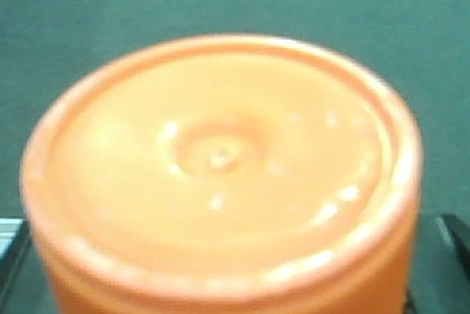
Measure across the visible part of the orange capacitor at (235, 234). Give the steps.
True span ≈ 4.1 cm
Edge pixels: (33, 234), (415, 234)
Span in the image = 415 − 33 = 382 px
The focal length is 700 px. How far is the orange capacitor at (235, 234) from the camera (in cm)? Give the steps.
Distance from the camera = focal length × true span ÷ span in the image = 700 × 4.1 ÷ 382 = 7.5 cm
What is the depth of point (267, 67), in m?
0.090
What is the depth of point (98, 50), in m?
0.728
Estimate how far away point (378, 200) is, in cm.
7.4
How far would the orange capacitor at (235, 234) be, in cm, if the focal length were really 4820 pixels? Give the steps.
Distance from the camera = focal length × true span ÷ span in the image = 4820 × 4.1 ÷ 382 = 51.7 cm
